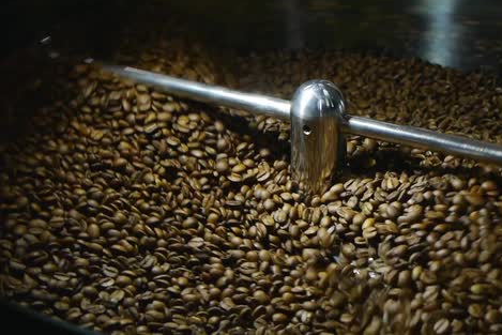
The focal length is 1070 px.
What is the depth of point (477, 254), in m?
0.680
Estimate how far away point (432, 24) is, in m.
0.903
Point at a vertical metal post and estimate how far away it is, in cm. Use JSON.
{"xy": [316, 135], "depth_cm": 73.3}
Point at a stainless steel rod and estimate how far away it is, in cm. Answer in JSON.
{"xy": [348, 122], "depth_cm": 73.5}
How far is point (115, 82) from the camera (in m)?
0.812
